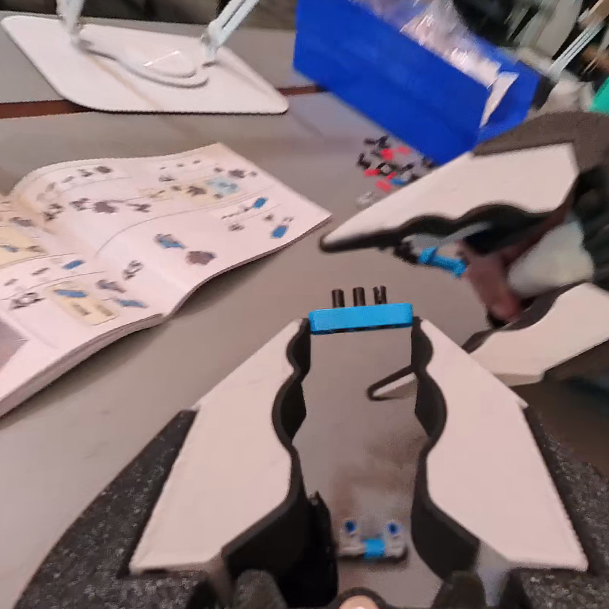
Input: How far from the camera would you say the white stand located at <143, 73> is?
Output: 0.447 metres.
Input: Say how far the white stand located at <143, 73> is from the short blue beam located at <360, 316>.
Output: 0.406 metres.
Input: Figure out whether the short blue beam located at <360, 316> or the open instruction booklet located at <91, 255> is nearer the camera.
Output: The short blue beam.
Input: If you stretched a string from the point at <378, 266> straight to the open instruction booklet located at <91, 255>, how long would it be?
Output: 0.200 metres.
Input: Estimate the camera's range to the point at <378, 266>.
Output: 0.340 metres.
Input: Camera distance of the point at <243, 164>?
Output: 0.392 metres.
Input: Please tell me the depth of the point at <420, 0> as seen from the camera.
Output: 0.579 metres.
